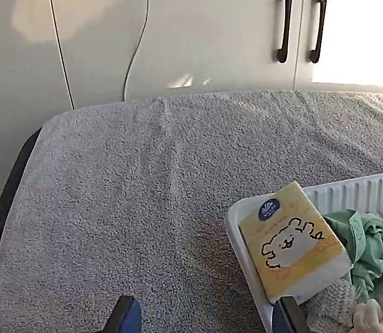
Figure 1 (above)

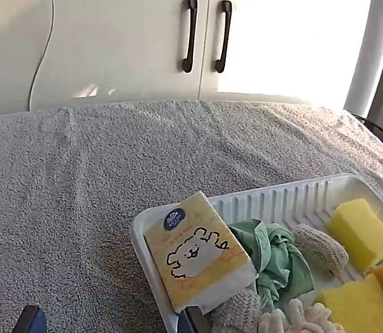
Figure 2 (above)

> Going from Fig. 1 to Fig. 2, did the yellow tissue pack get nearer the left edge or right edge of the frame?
left edge
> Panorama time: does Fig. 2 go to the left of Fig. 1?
no
